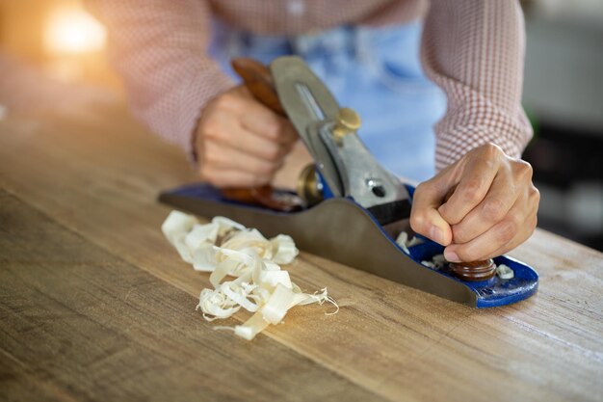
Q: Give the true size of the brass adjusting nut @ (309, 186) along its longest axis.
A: 0.031 meters
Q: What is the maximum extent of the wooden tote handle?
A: 0.117 meters
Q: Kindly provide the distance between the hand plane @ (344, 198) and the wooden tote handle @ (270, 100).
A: 0.126 meters
